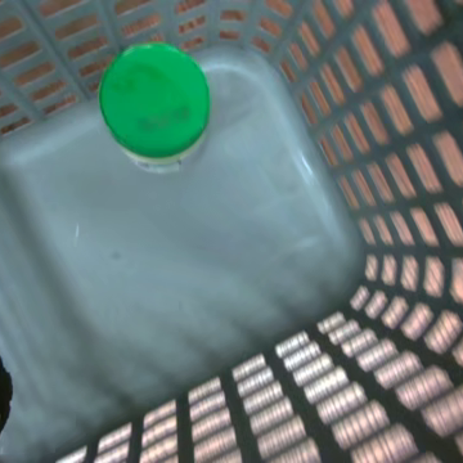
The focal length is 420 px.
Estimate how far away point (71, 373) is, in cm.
32.1
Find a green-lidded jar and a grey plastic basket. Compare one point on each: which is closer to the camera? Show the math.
Green-lidded jar: pixel (156, 102), depth ~ 24.3 cm
Grey plastic basket: pixel (458, 95), depth ~ 18.5 cm
Depths: 18.5 < 24.3
Closer to the camera: grey plastic basket
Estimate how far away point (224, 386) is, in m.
0.298
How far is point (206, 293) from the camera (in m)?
0.330
